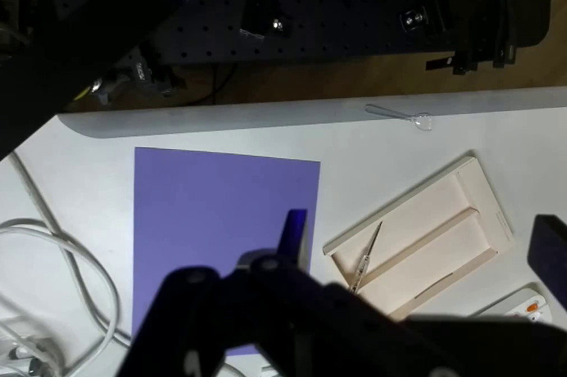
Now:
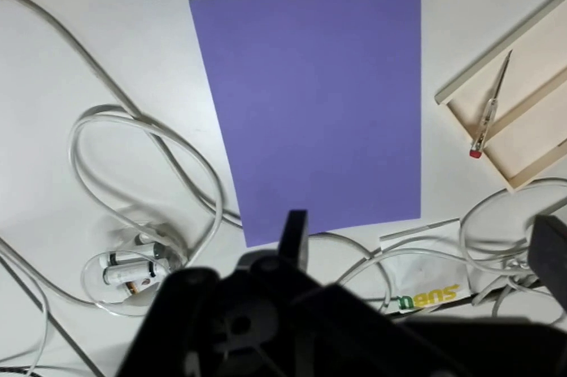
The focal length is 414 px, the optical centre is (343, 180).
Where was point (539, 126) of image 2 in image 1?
[401, 280]
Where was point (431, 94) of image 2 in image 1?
[319, 246]
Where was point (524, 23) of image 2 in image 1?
[391, 204]
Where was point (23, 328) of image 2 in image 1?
out of view
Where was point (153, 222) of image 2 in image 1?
[36, 336]
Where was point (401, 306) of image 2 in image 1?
out of view
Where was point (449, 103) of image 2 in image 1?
[333, 255]
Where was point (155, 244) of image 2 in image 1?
[33, 359]
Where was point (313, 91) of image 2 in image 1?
[224, 231]
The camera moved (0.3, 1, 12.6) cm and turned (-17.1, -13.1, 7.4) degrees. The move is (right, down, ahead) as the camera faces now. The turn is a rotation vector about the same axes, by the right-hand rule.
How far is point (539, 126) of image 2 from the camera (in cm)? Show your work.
Match in image 1: (401, 280)
Lens distortion: small
With the camera's turn undone = (401, 280) rotated by (17.1, 13.1, -7.4) degrees = (505, 142)
Shift in x = 505 - 539 = -34 px
Pixels from centre = 505 - 343 = 162 px
Depth = (focal length * move right - pixels from centre * move ahead) / shift = (414 * 0.3 - 162 * 12.6) / (-34) = (124.2 - 2041.2) / (-34) = -1917 / (-34) = 56.4 cm
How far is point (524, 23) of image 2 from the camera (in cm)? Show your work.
Match in image 1: (391, 204)
Lens distortion: small
With the camera's turn undone = (391, 204) rotated by (17.1, 13.1, -7.4) degrees = (489, 62)
Shift in y = 62 - 23 = 39 px
Pixels from centre = 62 - 180 = -118 px
Depth = (focal length * move down - pixels from centre * move ahead) / shift = (414 * 1 - (-118) * 12.6) / 39 = (414 - (-1486.8)) / 39 = 1900.8 / 39 = 48.7 cm
